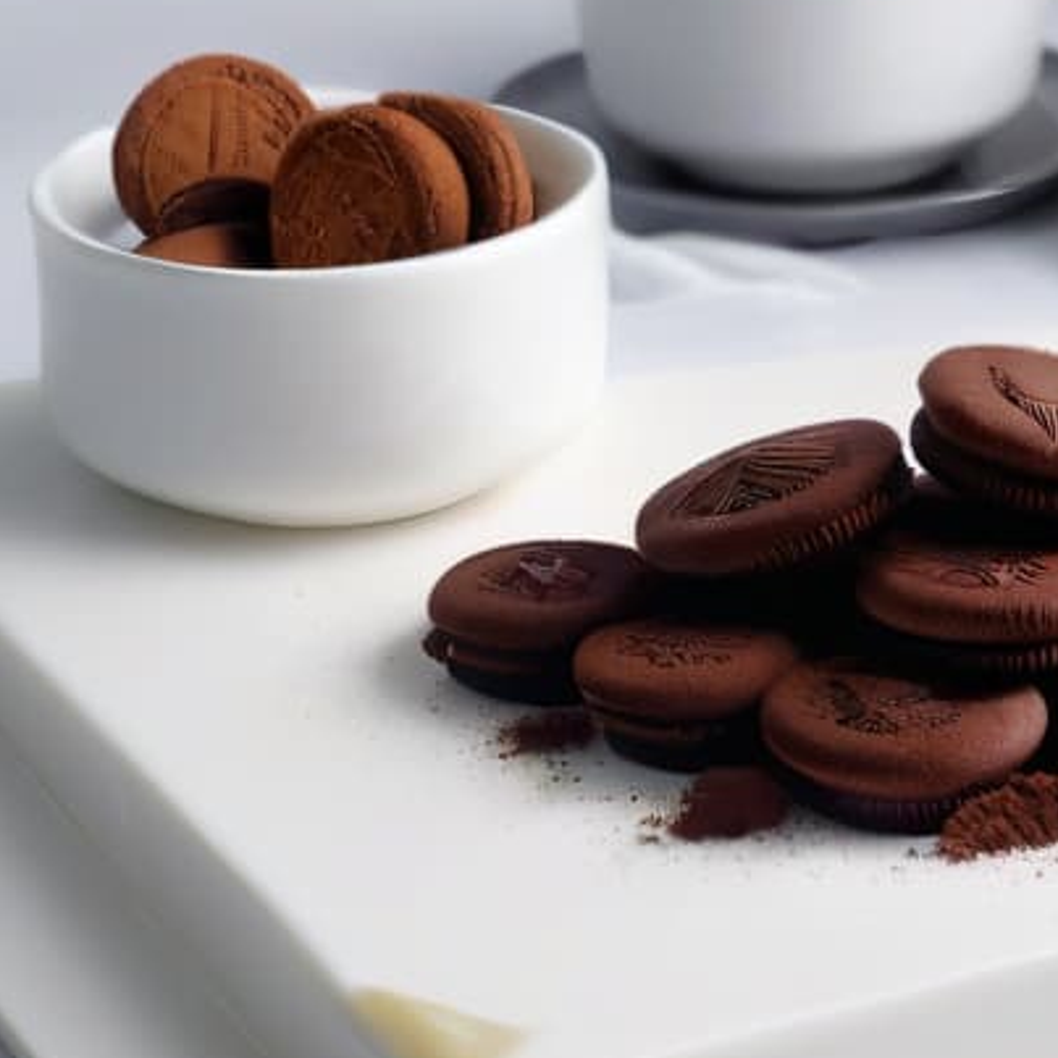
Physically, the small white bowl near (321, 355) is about 104 mm in length.
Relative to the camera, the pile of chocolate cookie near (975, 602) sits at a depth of 860 mm.
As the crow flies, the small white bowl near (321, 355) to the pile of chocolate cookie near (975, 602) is 141 mm.
